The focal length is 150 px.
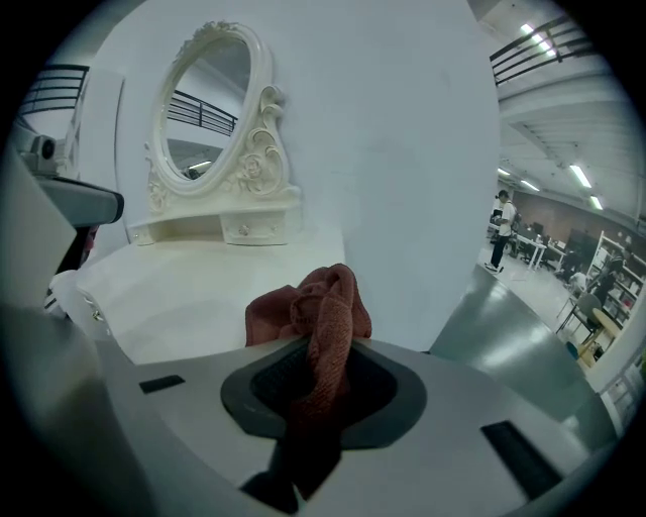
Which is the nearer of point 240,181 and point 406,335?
point 240,181

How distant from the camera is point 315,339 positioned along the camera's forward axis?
3.44 inches

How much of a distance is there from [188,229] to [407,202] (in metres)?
0.75

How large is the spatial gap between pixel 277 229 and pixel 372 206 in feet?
0.88

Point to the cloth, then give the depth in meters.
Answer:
(321,328), 0.091 meters

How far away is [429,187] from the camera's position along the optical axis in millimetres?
366

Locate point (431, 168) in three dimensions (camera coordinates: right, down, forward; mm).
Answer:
(301, -260, 343)

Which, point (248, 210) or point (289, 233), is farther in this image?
point (289, 233)

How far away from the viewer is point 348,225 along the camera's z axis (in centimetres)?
44.1

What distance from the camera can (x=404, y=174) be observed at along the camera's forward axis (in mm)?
361

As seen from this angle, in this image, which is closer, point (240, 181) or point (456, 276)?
point (240, 181)

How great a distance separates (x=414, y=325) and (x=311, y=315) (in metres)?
0.66

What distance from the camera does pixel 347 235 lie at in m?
0.45

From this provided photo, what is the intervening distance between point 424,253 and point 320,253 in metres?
0.36

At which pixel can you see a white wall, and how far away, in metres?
(404, 150), 0.334 metres

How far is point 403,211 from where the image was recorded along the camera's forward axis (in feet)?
1.32

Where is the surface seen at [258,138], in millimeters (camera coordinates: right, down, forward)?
(-178, -323, 325)

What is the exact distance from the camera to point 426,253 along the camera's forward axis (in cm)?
44.9

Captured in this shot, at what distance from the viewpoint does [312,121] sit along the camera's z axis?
31.9 cm
